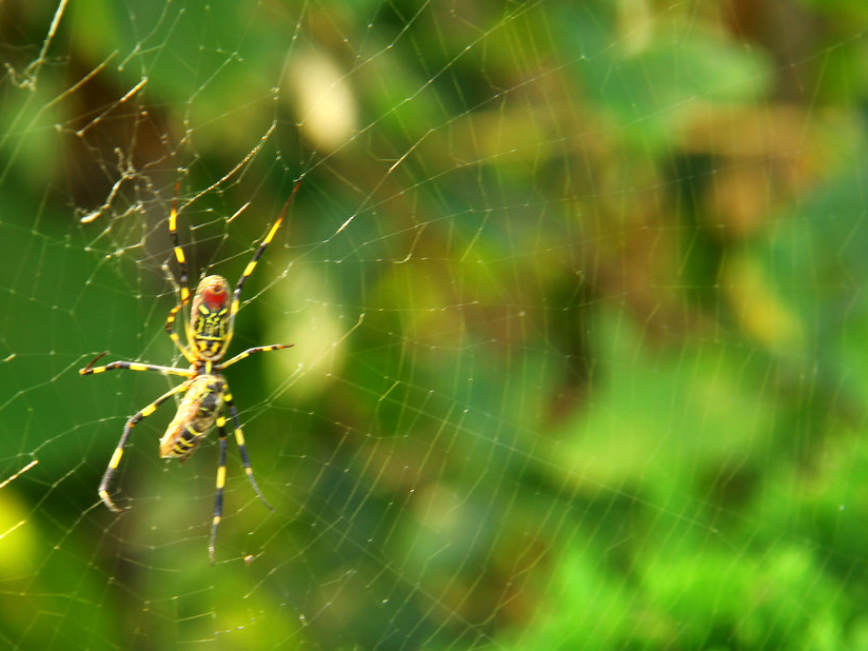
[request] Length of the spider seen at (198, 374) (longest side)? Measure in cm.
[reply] 8.3 centimeters.
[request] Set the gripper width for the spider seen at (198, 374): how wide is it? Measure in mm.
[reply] 39 millimeters.
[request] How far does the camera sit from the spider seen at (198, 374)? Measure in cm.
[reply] 29.4 centimeters.
